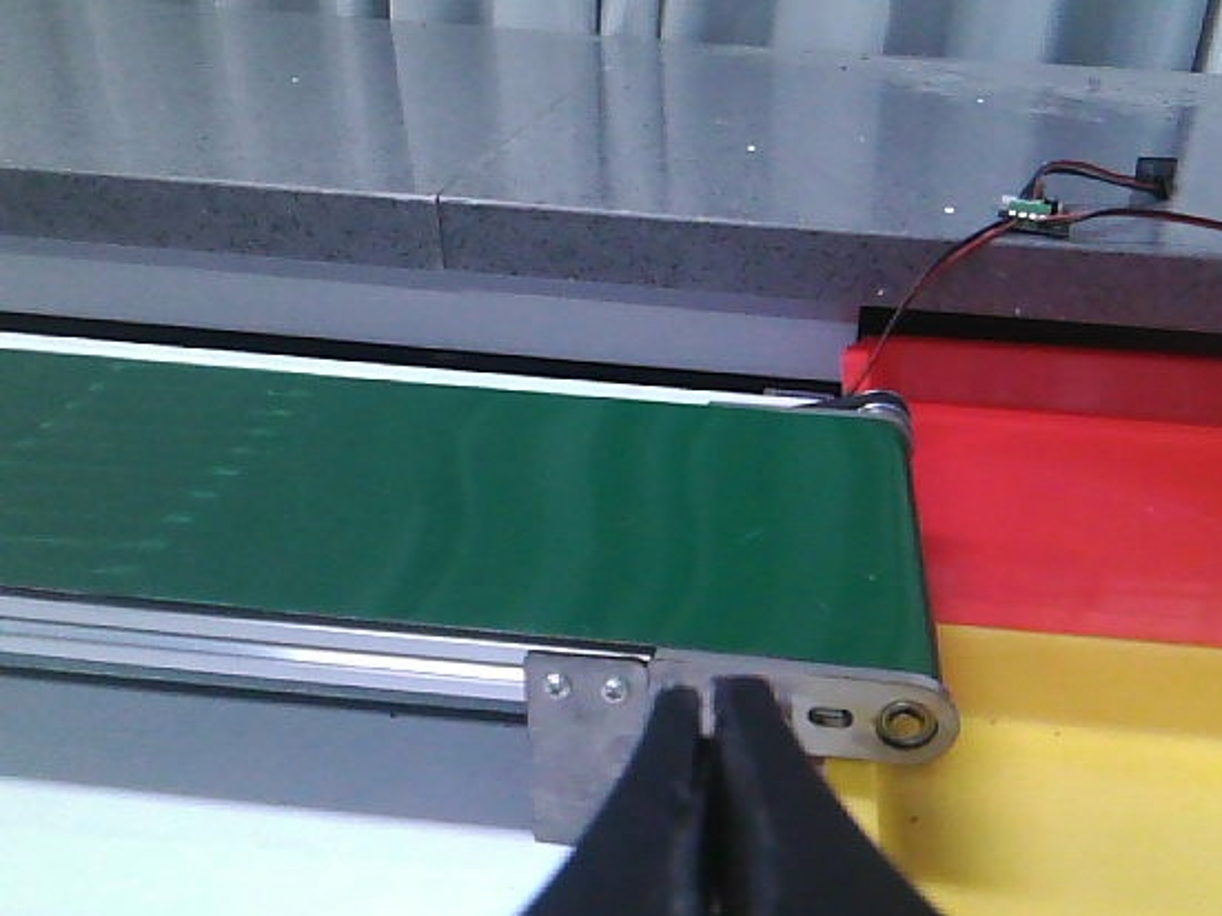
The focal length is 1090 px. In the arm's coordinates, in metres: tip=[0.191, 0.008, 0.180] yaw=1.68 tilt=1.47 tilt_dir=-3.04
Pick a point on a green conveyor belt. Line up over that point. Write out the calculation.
Green conveyor belt: at (721, 528)
Where the gripper would land: below the picture
Offset right in the picture ≈ 0.003 m
Offset up in the picture ≈ 0.210 m
Picture right, in the arm's axes = (cos(yaw), sin(yaw)) = (cos(1.68), sin(1.68)) = (-0.109, 0.994)
Picture up, in the arm's axes = (-sin(yaw), cos(yaw)) = (-0.994, -0.109)
Move = offset right · picture right + offset up · picture up = 0.003 · (-0.109, 0.994) + 0.210 · (-0.994, -0.109) = (-0.209, -0.020) m
New position = tip + move = (0.191, 0.008) + (-0.209, -0.020) = (-0.018, -0.012) m
Length of the move = √((-0.209)² + (-0.020)²) = 0.210 m
Lined up to begin with (within 0.02 m)? 0.210 ≥ 0.02, so no
